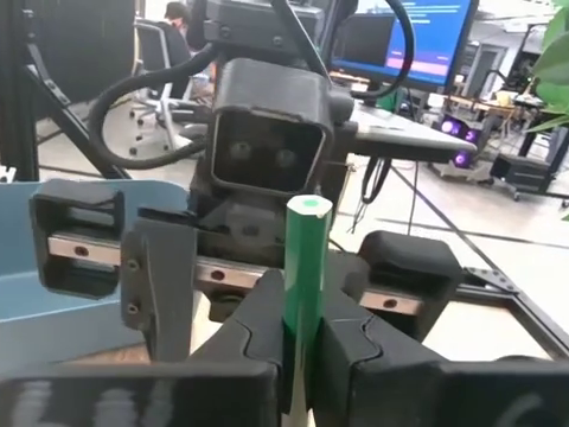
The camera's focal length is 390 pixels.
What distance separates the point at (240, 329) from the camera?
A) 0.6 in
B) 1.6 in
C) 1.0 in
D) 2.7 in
D

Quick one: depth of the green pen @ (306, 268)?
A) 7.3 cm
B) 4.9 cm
A

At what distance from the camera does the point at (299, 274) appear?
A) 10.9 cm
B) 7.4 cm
B

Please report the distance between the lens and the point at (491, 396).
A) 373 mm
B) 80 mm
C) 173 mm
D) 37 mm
D

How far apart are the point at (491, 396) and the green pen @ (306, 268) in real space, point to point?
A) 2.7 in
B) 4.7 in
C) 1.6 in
C

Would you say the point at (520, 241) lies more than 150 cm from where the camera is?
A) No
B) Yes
B

